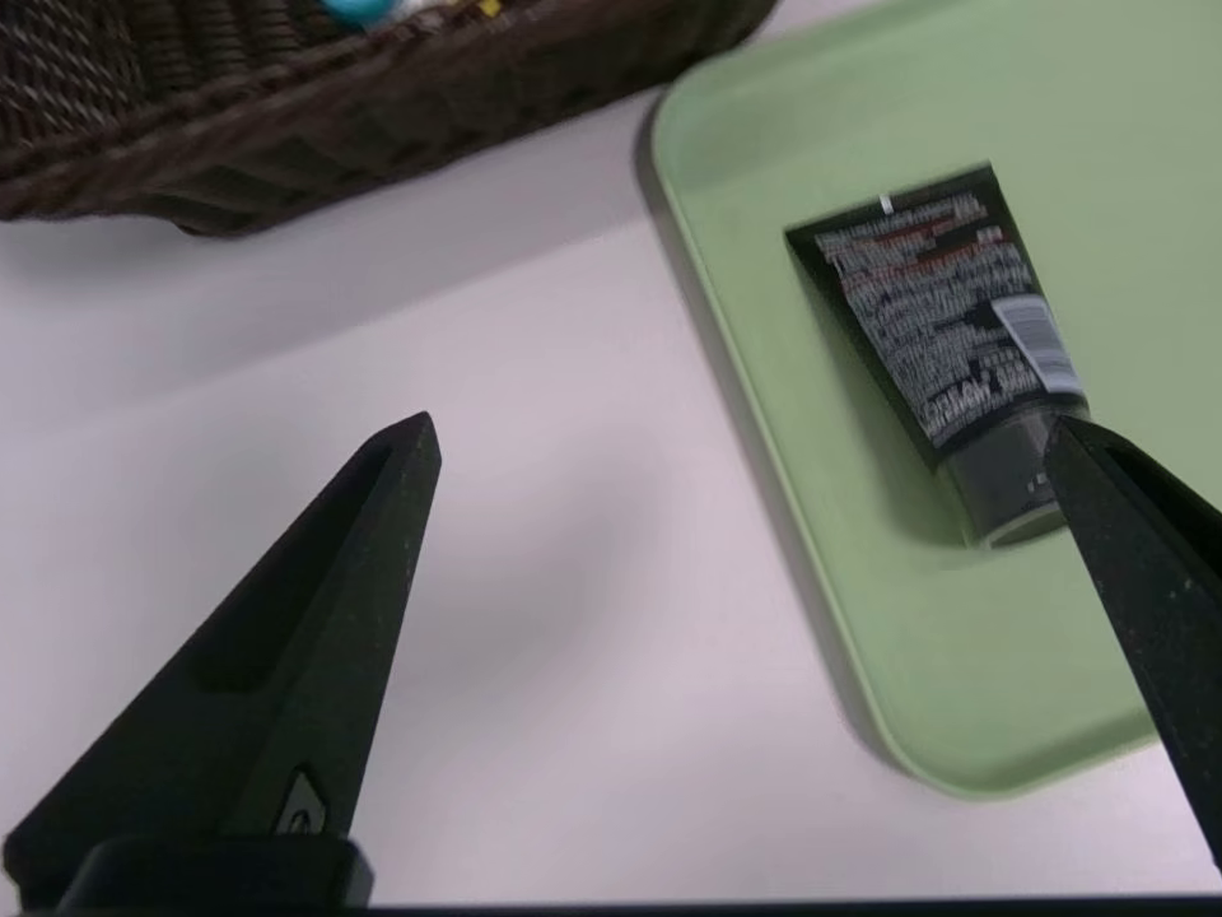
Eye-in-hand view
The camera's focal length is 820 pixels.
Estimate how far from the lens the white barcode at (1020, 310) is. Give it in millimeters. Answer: About 251 mm.
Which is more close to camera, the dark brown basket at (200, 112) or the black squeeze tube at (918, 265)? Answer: The dark brown basket.
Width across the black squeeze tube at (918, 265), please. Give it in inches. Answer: About 2.1 in.
